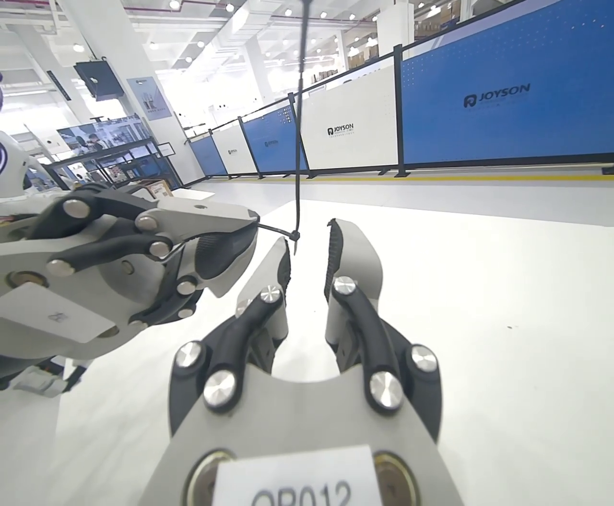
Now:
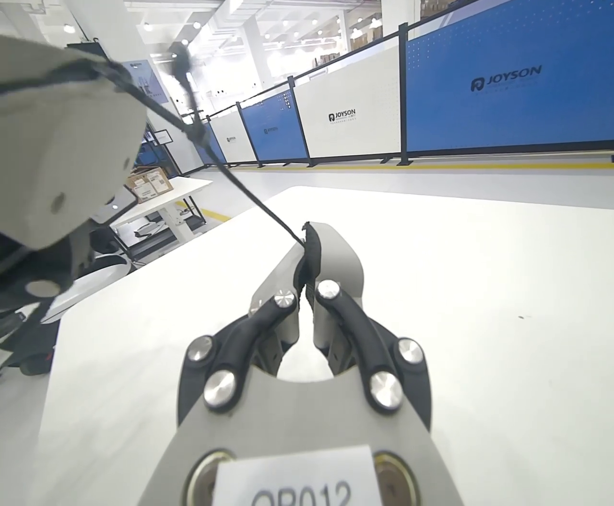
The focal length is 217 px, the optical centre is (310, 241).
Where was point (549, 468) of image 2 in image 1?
[534, 467]
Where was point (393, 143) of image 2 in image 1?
[390, 156]
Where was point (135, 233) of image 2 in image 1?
hidden
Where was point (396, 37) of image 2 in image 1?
[391, 57]
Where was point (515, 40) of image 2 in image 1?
[504, 60]
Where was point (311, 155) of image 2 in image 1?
[310, 167]
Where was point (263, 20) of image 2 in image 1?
[264, 40]
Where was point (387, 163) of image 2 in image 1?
[385, 175]
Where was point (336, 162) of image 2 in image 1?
[335, 173]
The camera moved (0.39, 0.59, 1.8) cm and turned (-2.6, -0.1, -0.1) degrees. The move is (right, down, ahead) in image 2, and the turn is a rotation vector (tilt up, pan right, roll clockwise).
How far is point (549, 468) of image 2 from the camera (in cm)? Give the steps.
Match in image 1: (534, 467)
Lens distortion: too large to triangulate
Depth: about 12.2 cm
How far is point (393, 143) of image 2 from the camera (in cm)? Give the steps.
Match in image 1: (390, 156)
Lens distortion: small
With the camera's turn undone = (390, 156) rotated by (2.6, 0.1, 0.1) degrees = (392, 145)
Disparity in y = 145 - 143 = 2 px, too small to triangulate
Depth: about 230.8 cm
